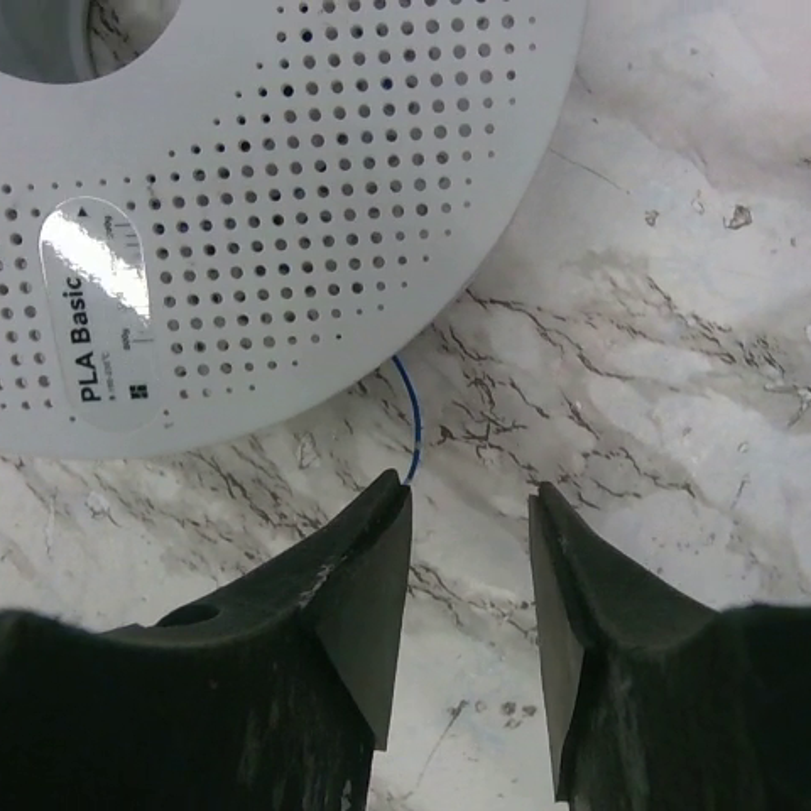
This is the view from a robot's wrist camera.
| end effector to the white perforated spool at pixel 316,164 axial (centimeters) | 3 |
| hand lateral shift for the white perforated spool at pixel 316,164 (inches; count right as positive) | -1 |
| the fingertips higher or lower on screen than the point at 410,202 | lower |
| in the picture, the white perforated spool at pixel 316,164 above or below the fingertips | above |
